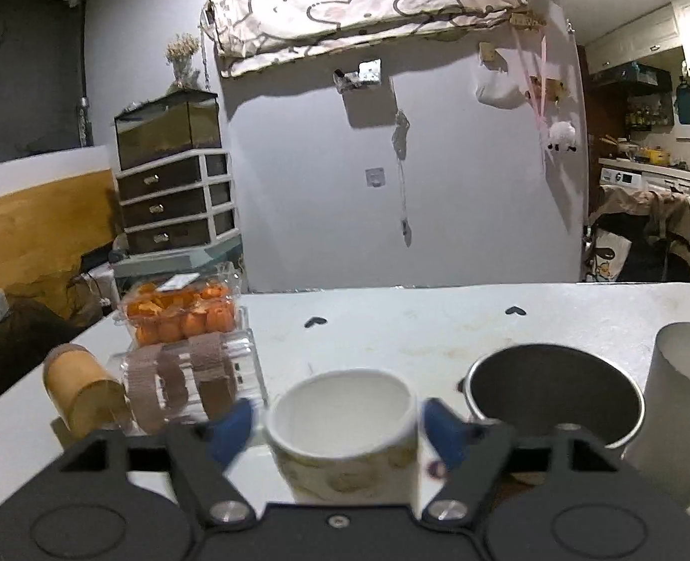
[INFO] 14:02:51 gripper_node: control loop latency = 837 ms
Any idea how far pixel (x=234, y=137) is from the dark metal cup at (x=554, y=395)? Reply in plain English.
I'd say 1.186 metres.
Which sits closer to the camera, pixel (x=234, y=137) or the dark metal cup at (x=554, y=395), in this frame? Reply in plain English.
Pretty sure it's the dark metal cup at (x=554, y=395).
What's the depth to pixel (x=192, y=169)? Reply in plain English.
It's about 0.960 metres away.
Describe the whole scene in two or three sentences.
A dark gripper with blue pads is positioned at a white cup on a white tabletop, with a dark metal-rimmed cup and a greyish cup to the right. On the left are a clear container of orange items, a clear container with brown bands and a tan cylinder, with a drawer unit behind them. A pale wall fills the background, and a kitchen area is visible at the far right.
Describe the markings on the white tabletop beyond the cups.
The tabletop has small dark heart-shaped marks on it.
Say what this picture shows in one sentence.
It shows a robot gripper's view of a white table holding cups and clear containers, in a room with a pale wall and a drawer unit.
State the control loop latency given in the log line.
The control loop latency is 837 ms.
